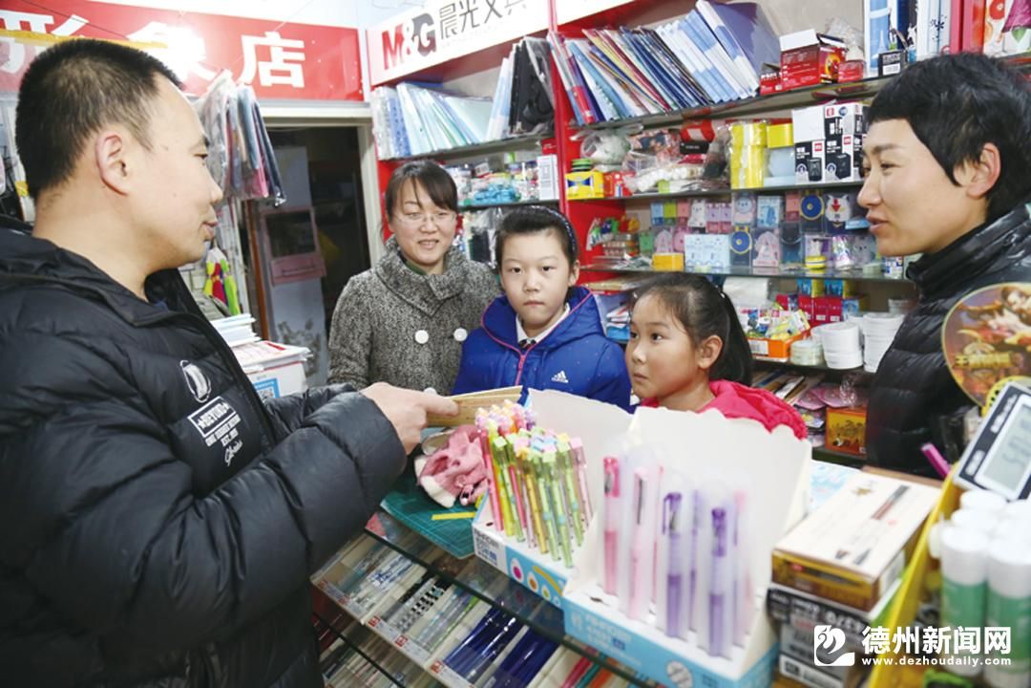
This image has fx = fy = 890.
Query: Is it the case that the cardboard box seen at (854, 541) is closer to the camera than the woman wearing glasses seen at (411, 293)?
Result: Yep
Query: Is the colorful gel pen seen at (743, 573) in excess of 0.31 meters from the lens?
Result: Yep
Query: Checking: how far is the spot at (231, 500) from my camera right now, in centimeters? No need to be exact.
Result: That's 79 centimeters.
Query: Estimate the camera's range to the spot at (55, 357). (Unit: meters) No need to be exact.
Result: I'd estimate 0.75 meters.
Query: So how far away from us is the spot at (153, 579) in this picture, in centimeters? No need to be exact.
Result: Around 73 centimeters.
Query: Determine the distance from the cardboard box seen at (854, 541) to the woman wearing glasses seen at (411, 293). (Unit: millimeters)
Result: They're about 1297 millimeters apart.
